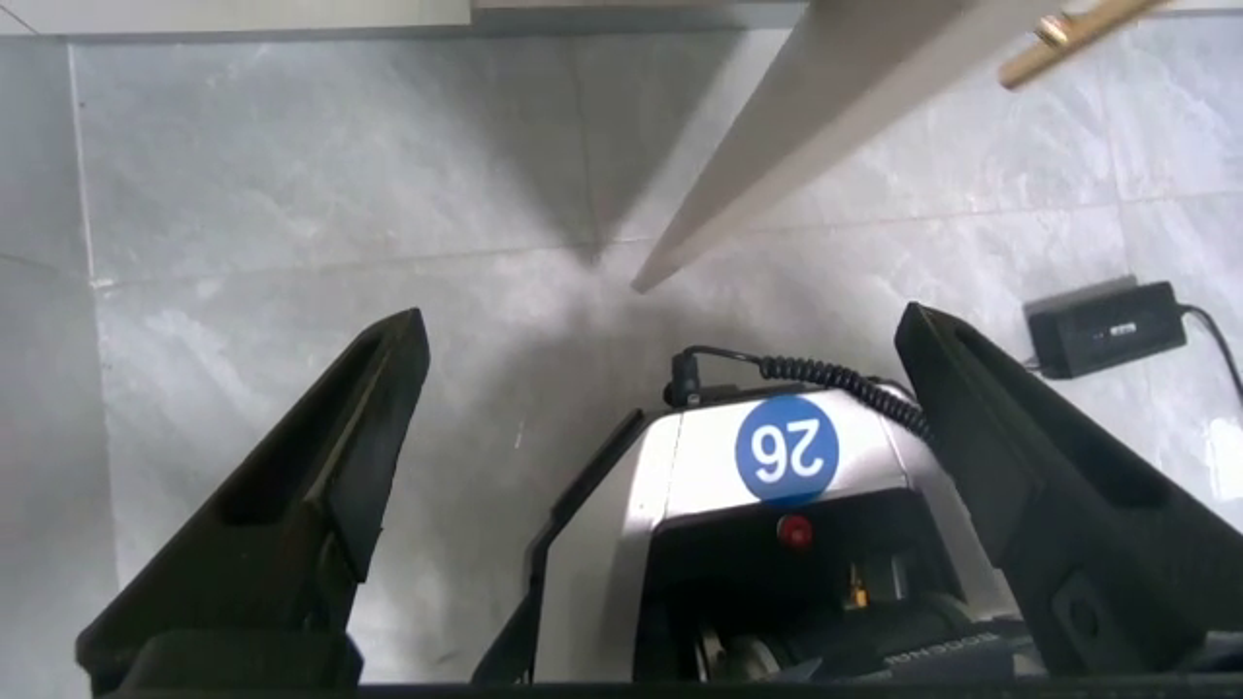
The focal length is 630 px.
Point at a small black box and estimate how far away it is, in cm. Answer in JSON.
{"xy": [1104, 325], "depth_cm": 84.6}
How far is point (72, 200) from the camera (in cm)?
63.5
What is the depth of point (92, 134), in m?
0.655
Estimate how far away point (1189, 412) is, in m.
0.909
